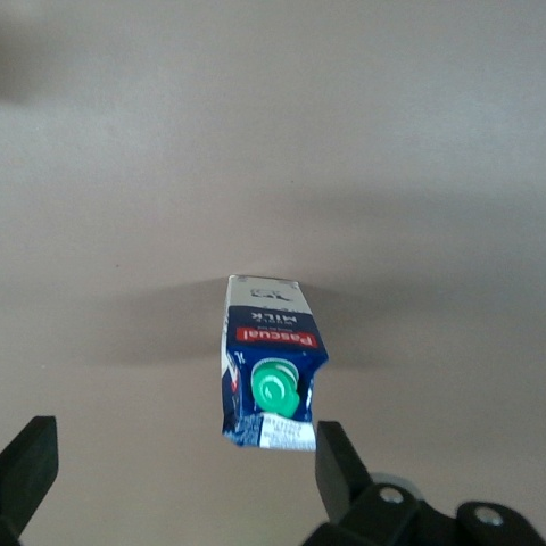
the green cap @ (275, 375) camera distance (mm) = 292
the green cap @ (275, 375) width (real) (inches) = 1.1
